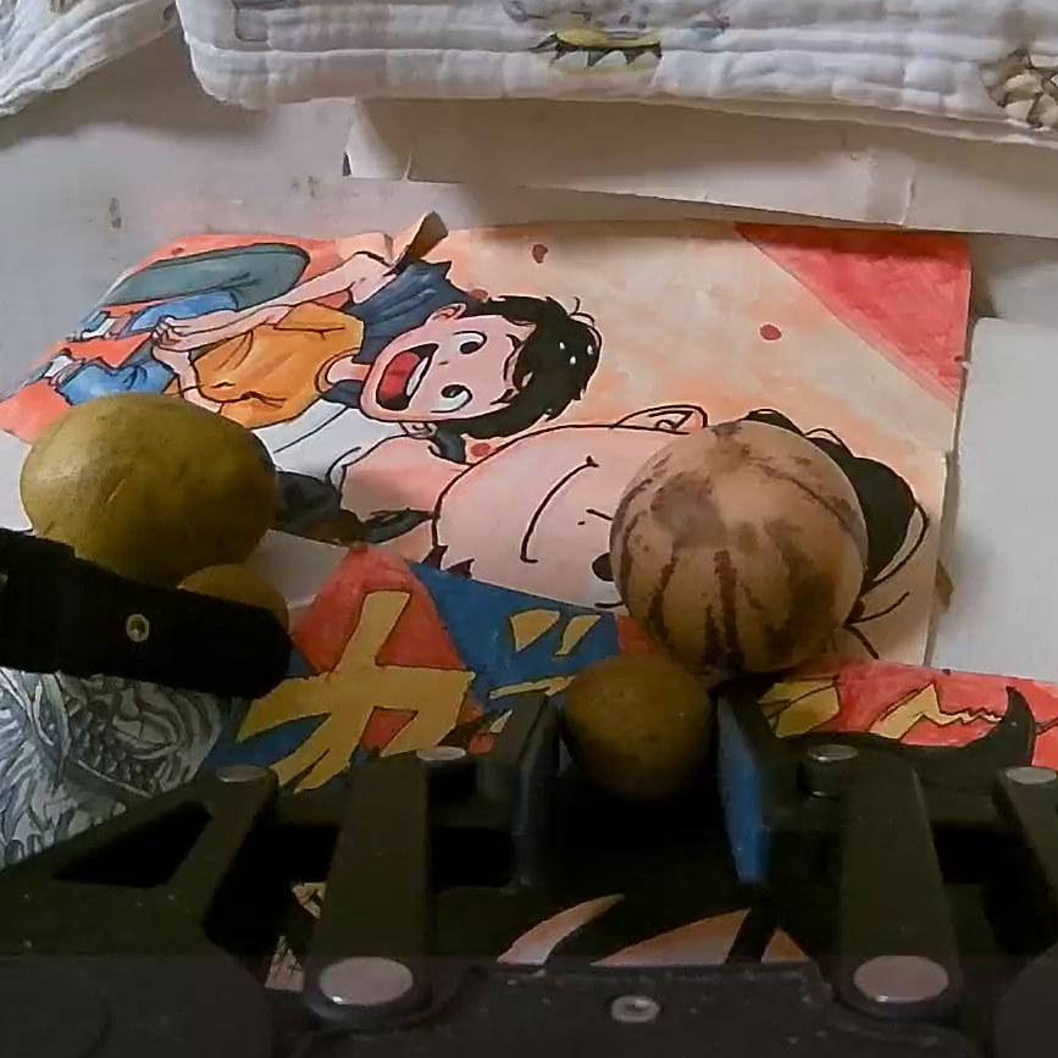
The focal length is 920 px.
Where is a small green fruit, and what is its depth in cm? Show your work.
Location: (635, 729)
Edges: (612, 658), (672, 795)
Span in pixels = sqrt((672 - 612)^2 + (795 - 658)^2) = 150 px
Actual span ≈ 2.5 cm
Distance from the camera = focal length * actual span / span in pixels = 920 * 2.5 / 150 = 15.3 cm
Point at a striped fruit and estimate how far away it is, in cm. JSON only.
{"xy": [740, 558], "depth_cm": 16.1}
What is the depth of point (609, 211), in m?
0.309
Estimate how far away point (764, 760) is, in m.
0.109
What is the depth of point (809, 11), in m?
0.216
